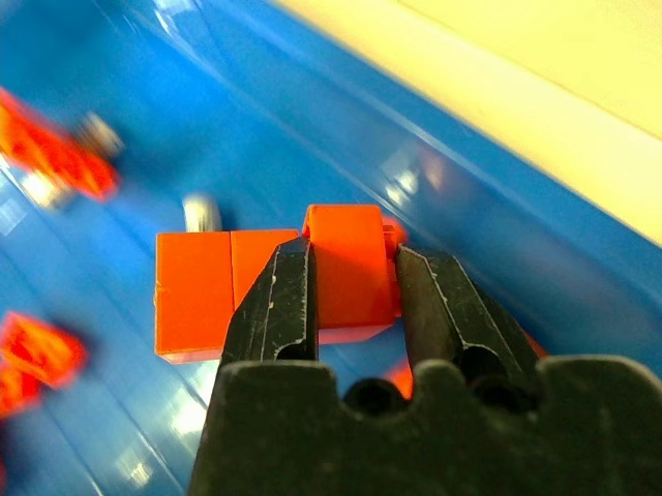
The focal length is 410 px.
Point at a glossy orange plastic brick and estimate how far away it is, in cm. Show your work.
Location: (35, 346)
Edge pixels: (27, 373), (52, 326)
Size in pixels = √((52 - 27)² + (373 - 326)²) = 53 px
Actual size ≈ 1.9 cm
Distance = focal length × actual size / size in pixels = 410 × 1.9 / 53 = 14.7 cm
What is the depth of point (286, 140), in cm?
17.6
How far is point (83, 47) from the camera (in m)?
0.216
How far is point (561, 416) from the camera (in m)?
0.052
